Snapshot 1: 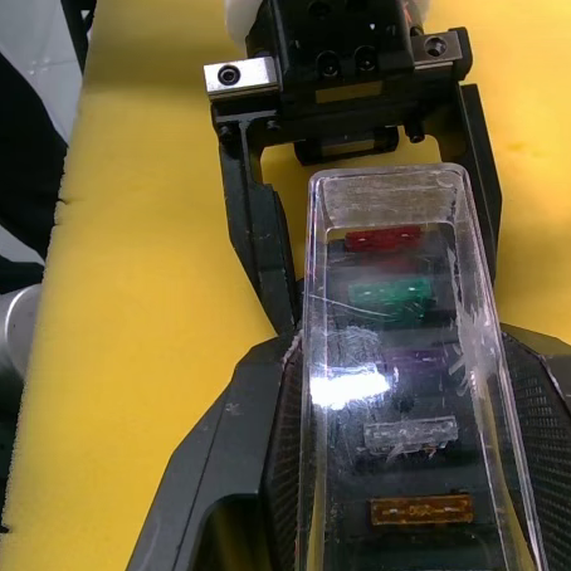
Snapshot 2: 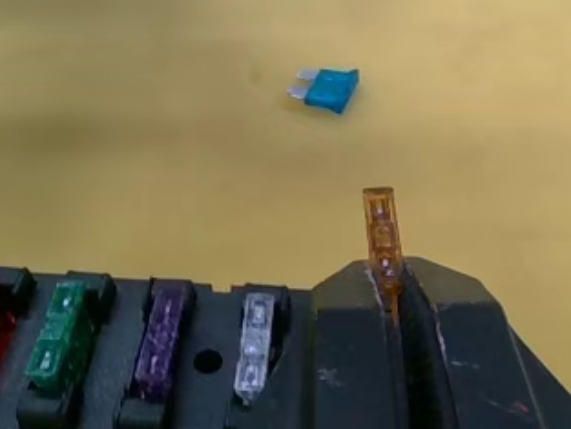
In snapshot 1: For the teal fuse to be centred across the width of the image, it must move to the left.
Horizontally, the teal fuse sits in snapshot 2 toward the left.
